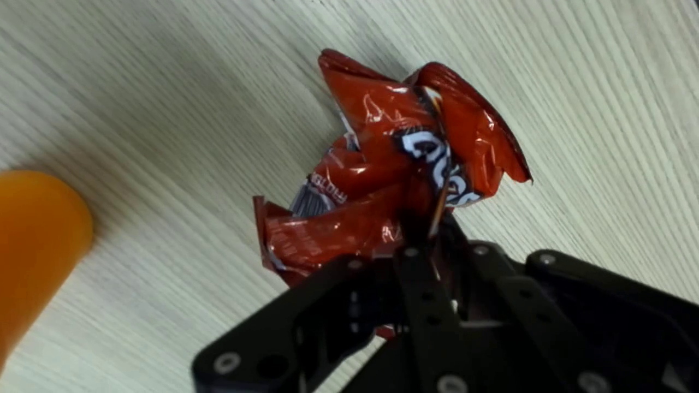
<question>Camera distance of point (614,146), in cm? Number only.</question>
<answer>24.6</answer>
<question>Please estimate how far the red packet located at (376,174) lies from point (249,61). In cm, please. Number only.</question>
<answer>9.4</answer>
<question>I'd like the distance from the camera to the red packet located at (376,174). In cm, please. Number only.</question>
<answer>15.7</answer>
